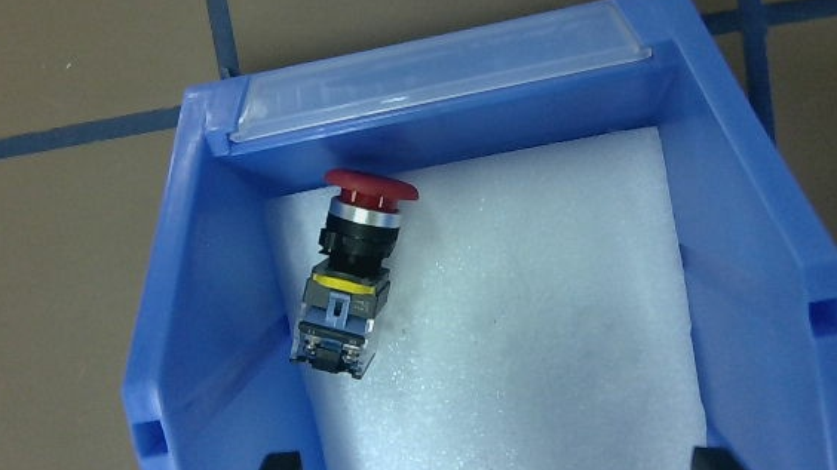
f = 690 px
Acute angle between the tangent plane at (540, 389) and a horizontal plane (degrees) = 3
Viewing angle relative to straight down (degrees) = 13
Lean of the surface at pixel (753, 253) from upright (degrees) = 4
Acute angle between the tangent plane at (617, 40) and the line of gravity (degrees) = 54
